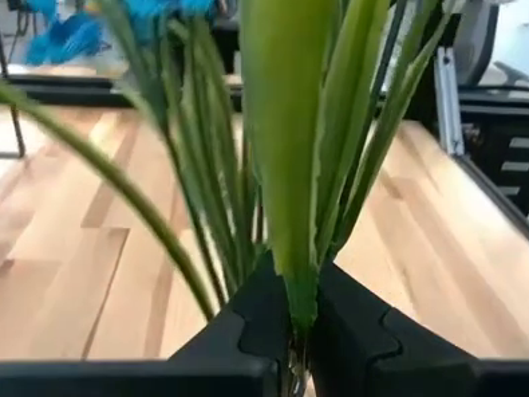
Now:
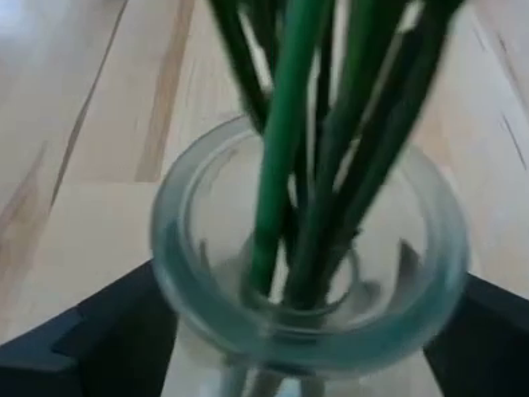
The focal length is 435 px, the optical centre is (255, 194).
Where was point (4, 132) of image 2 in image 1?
[31, 345]
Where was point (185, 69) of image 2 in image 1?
[174, 291]
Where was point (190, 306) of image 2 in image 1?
moved
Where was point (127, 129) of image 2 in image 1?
[130, 342]
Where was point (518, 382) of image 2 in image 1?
on the gripper
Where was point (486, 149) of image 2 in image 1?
hidden
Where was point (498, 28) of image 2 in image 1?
[400, 257]
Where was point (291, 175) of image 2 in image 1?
moved
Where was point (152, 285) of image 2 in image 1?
on the gripper
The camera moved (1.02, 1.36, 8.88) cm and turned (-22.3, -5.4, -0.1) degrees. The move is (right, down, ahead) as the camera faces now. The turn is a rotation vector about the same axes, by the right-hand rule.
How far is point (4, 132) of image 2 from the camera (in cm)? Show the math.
In image 1: (31, 345)
Lens distortion: small
Corrected for the turn = (31, 345) rotated by (22.3, 5.4, 0.1) degrees = (91, 167)
Shift in x = 91 − 4 = 87 px
Pixels from centre = 91 − 255 = -164 px
Depth = (focal length × move right − pixels from centre × move ahead) / shift = (435 × 1.02 − (-164) × 8.88) / 87 = (443.7 − (-1456.32)) / 87 = 1900.02 / 87 = 21.8 cm
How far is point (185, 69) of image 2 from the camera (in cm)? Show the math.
In image 1: (174, 291)
Lens distortion: small
Corrected for the turn = (174, 291) rotated by (22.3, 5.4, 0.1) degrees = (217, 119)
Shift in y = 119 − 69 = 50 px
Pixels from centre = 119 − 194 = -75 px
Depth = (focal length × move down − pixels from centre × move ahead) / shift = (435 × 1.36 − (-75) × 8.88) / 50 = (591.6 − (-666)) / 50 = 1257.6 / 50 = 25.2 cm
